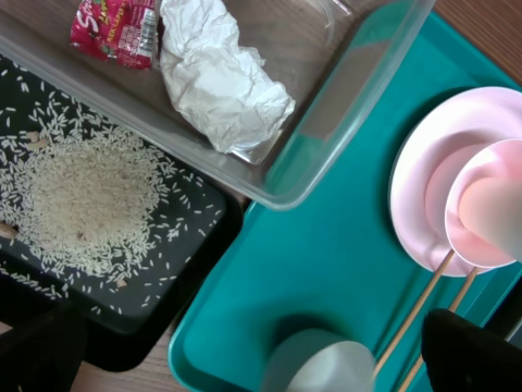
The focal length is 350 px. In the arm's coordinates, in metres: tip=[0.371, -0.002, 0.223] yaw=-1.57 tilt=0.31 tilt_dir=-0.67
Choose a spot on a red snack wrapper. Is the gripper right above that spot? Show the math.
Red snack wrapper: at (115, 23)
Spot straight below the gripper: (206, 180)
Gap right in the image ≈ -0.064 m
Gap up in the image ≈ 0.121 m
Image right, in the arm's axes = (cos(yaw), sin(yaw)) = (cos(-1.57), sin(-1.57)) = (0.001, -1.000)
Image up, in the arm's axes = (-sin(yaw), cos(yaw)) = (1.000, 0.001)
Move = gap right * image right + gap up * image up = -0.064 * (0.001, -1.000) + 0.121 * (1.000, 0.001) = (0.121, 0.064) m
Goal = tip + move = (0.371, -0.002) + (0.121, 0.064) = (0.492, 0.062) m
Length of the move = sqrt(0.121^2 + 0.064^2) = 0.137 m
Lined up (within 0.02 m)? 0.137 >= 0.02, so no
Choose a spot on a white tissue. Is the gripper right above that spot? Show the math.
White tissue: at (228, 99)
Spot straight below the gripper: (206, 180)
Gap right in the image ≈ 0.015 m
Gap up in the image ≈ 0.067 m
Image right, in the arm's axes = (cos(yaw), sin(yaw)) = (cos(-1.57), sin(-1.57)) = (0.001, -1.000)
Image up, in the arm's axes = (-sin(yaw), cos(yaw)) = (1.000, 0.001)
Move = gap right * image right + gap up * image up = 0.015 * (0.001, -1.000) + 0.067 * (1.000, 0.001) = (0.067, -0.015) m
Goal = tip + move = (0.371, -0.002) + (0.067, -0.015) = (0.438, -0.017) m
Length of the move = sqrt(0.067^2 + (-0.015)^2) = 0.069 m
Lined up (within 0.02 m)? 0.069 >= 0.02, so no
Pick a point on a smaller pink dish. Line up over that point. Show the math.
Smaller pink dish: at (513, 158)
Spot straight below the gripper: (206, 180)
Gap right in the image ≈ 0.286 m
Gap up in the image ≈ 0.020 m
Image right, in the arm's axes = (cos(yaw), sin(yaw)) = (cos(-1.57), sin(-1.57)) = (0.001, -1.000)
Image up, in the arm's axes = (-sin(yaw), cos(yaw)) = (1.000, 0.001)
Move = gap right * image right + gap up * image up = 0.286 * (0.001, -1.000) + 0.020 * (1.000, 0.001) = (0.020, -0.286) m
Goal = tip + move = (0.371, -0.002) + (0.020, -0.286) = (0.391, -0.288) m
Length of the move = sqrt(0.020^2 + (-0.286)^2) = 0.287 m
Lined up before moving (within 0.02 m)? 0.287 >= 0.02, so no
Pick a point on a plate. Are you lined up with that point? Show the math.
Plate: at (489, 114)
Spot straight below the gripper: (206, 180)
Gap right in the image ≈ 0.264 m
Gap up in the image ≈ 0.060 m
Image right, in the arm's axes = (cos(yaw), sin(yaw)) = (cos(-1.57), sin(-1.57)) = (0.001, -1.000)
Image up, in the arm's axes = (-sin(yaw), cos(yaw)) = (1.000, 0.001)
Move = gap right * image right + gap up * image up = 0.264 * (0.001, -1.000) + 0.060 * (1.000, 0.001) = (0.060, -0.264) m
Goal = tip + move = (0.371, -0.002) + (0.060, -0.264) = (0.431, -0.266) m
Length of the move = sqrt(0.060^2 + (-0.264)^2) = 0.271 m
Lined up (within 0.02 m)? 0.271 >= 0.02, so no
